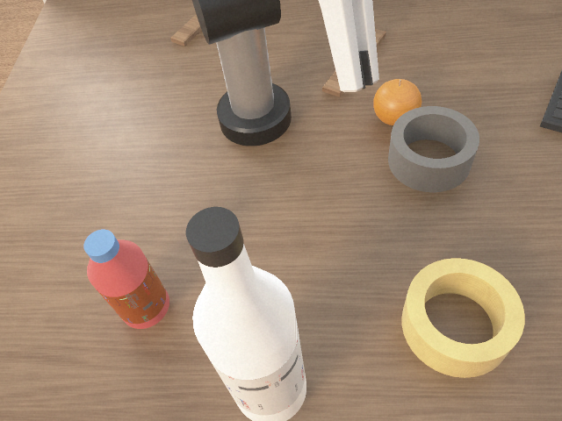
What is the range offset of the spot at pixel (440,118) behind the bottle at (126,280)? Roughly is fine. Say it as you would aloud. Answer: seven inches
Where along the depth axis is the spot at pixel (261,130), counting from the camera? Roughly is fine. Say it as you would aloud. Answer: twenty-seven inches
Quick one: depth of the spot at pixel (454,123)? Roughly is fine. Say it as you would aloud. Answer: twenty-six inches
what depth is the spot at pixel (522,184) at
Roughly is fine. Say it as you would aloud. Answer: twenty-five inches
